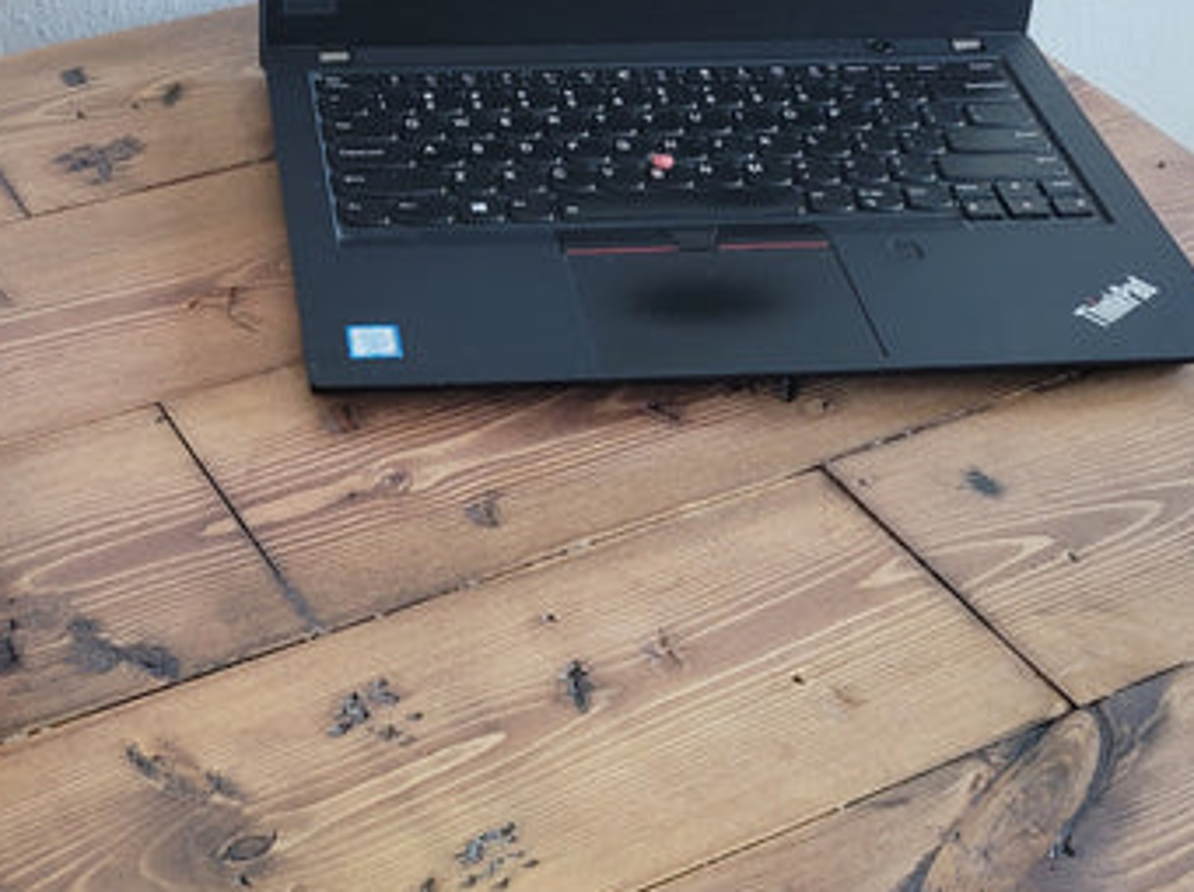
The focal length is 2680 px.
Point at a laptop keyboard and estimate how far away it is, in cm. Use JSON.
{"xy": [688, 145], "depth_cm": 91.4}
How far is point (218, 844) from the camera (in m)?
0.719
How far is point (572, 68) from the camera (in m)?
0.941
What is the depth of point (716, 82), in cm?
94.2
